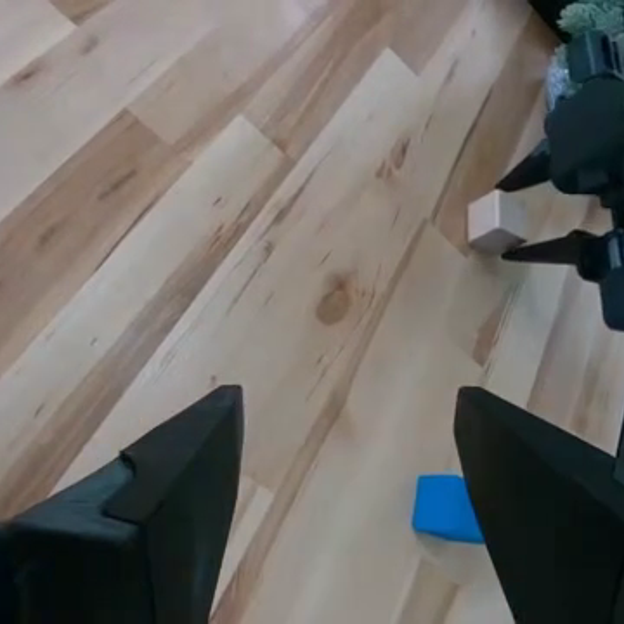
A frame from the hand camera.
Q: Is the blue block at x=446, y=519 rightward of where the gripper currently is? True or false?
A: true
Q: How much reach is still needed along the approach axis to get level with the blue block at x=446, y=519, in centimeters? Round it.
A: 14 centimeters
Q: In the image, to point at the blue block at x=446, y=519, up or down for the end effector?
A: down
